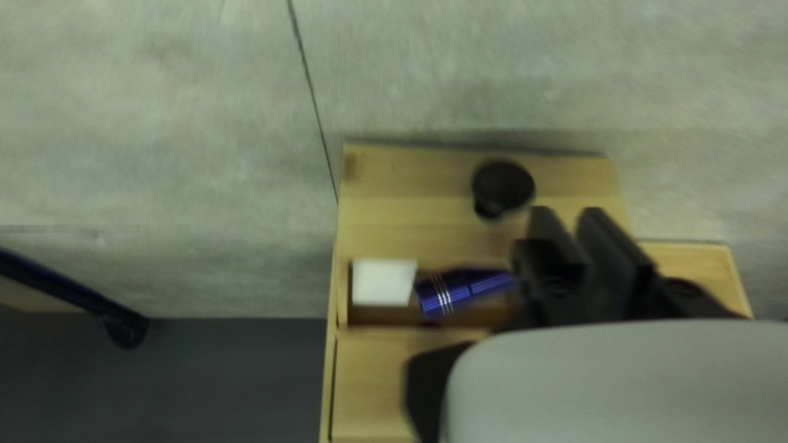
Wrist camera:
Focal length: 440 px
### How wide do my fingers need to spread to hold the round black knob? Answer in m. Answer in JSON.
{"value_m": 0.033}

